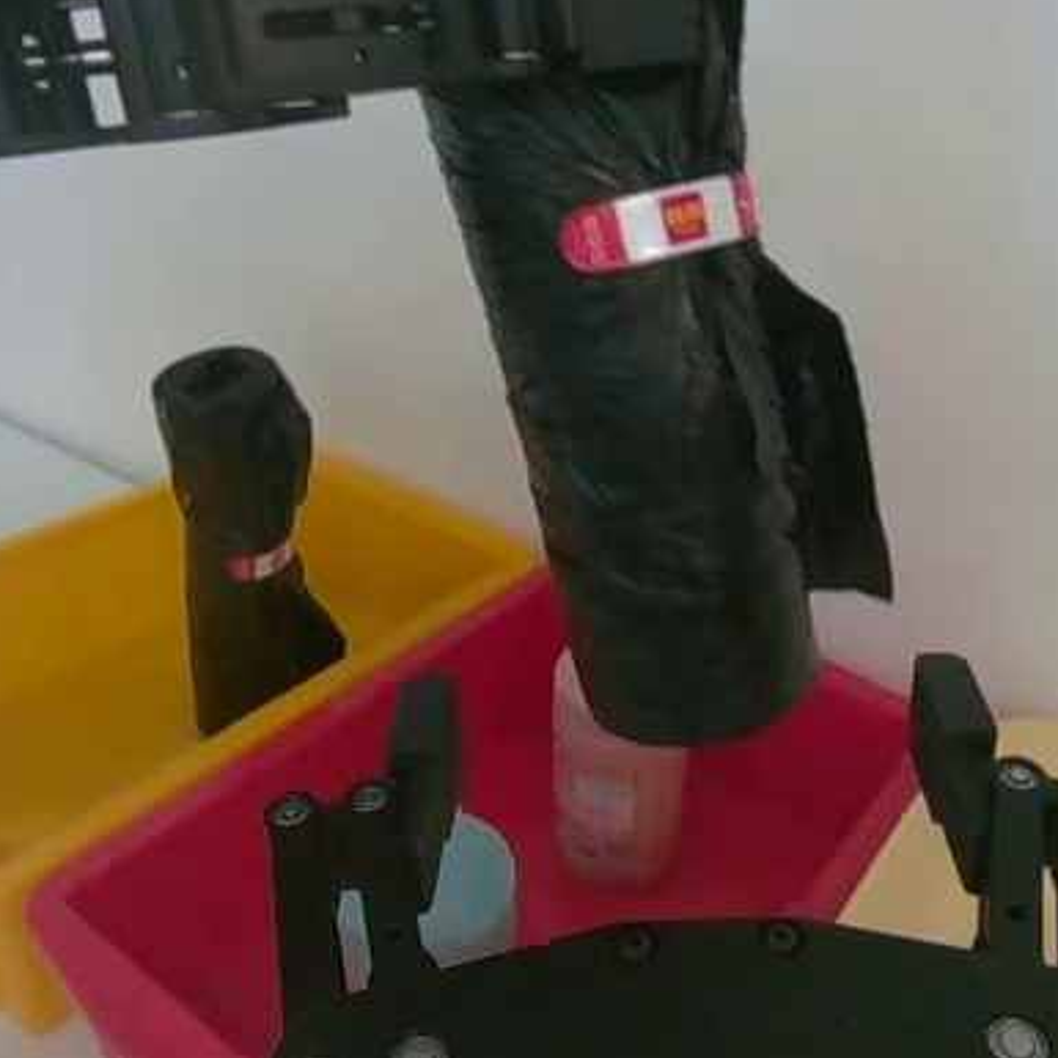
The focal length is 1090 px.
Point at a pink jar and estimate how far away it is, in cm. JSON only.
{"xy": [616, 790], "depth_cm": 36.6}
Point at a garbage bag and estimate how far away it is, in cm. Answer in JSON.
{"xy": [682, 391], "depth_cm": 16.7}
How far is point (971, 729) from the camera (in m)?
0.16
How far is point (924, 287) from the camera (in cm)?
36.1
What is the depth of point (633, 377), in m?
0.17
